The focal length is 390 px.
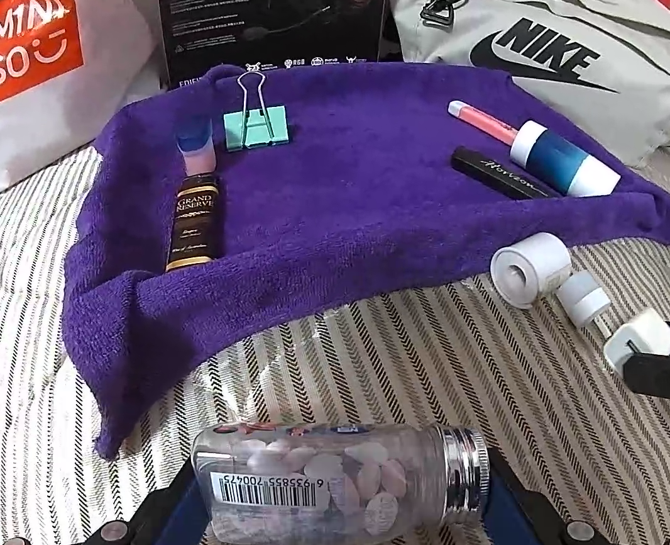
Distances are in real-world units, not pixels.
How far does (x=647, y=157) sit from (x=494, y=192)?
25.4 centimetres

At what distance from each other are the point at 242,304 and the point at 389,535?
93 mm

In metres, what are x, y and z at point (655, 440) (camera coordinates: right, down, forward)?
(0.149, 0.068, 0.119)

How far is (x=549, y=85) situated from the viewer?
29.8 cm

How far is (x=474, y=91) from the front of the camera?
0.314 m

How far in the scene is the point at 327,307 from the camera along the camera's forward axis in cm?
15.9

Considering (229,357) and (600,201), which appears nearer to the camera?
(229,357)

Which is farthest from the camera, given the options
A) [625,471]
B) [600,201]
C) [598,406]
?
[600,201]

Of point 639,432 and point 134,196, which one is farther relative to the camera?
point 134,196

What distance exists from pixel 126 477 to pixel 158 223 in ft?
0.423

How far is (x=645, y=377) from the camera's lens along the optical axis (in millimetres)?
125

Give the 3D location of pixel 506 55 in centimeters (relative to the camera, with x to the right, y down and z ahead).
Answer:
(15.8, -21.8, 30.3)

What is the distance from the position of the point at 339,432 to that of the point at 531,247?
121 millimetres

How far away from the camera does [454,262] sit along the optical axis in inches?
6.48

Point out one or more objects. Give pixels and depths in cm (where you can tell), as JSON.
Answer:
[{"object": "clear pill bottle", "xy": [340, 489]}, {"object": "mint binder clip", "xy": [255, 127], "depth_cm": 24.2}, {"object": "pink-blue cap", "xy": [195, 146], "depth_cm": 20.1}, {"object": "purple towel", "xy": [352, 196], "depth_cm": 21.0}, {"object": "grey Nike bag", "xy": [554, 51], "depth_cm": 27.8}, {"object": "Miniso bag", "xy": [32, 39]}]

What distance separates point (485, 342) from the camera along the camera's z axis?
15.5cm

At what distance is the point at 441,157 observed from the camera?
247 mm

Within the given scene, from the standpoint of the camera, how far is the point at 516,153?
238mm
